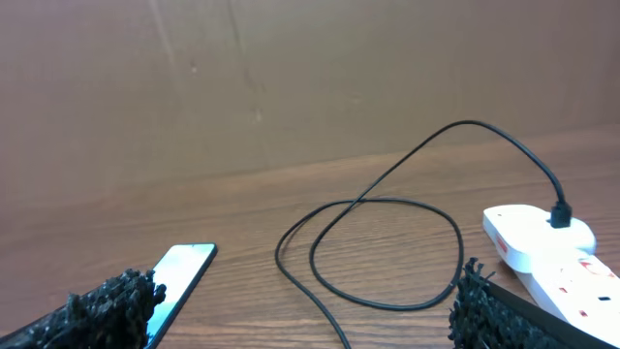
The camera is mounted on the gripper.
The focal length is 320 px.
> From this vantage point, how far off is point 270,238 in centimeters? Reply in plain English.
The estimated depth of point 270,238 from the camera is 44.1 centimeters.
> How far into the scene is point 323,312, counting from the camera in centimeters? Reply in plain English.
The photo places point 323,312 at a depth of 29.0 centimeters.
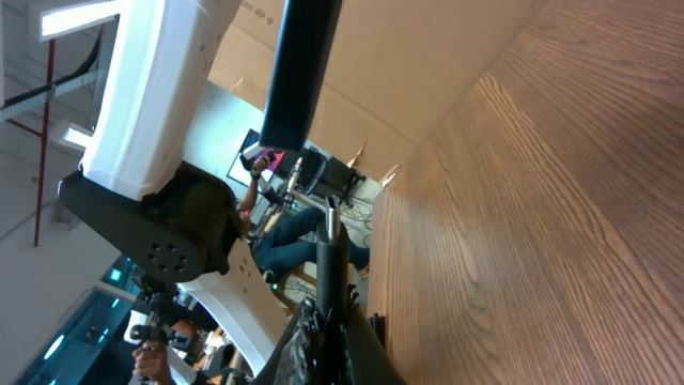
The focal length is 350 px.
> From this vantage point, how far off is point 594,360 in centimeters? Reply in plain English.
The estimated depth of point 594,360 from the camera is 27.6 centimeters.
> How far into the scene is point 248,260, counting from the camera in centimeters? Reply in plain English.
The photo places point 248,260 at a depth of 36.8 centimeters.
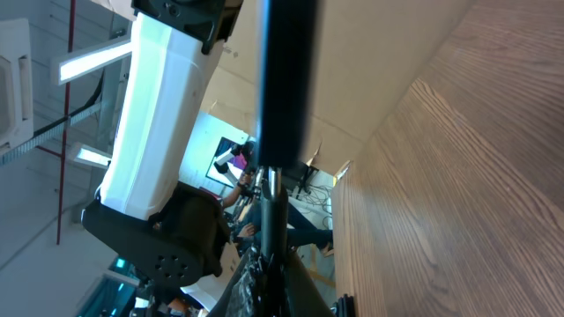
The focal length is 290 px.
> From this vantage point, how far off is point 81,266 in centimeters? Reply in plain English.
The estimated depth of point 81,266 from the camera is 437.8 centimeters.
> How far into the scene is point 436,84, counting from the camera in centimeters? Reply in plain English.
The photo places point 436,84 at a depth of 60.7 centimeters.
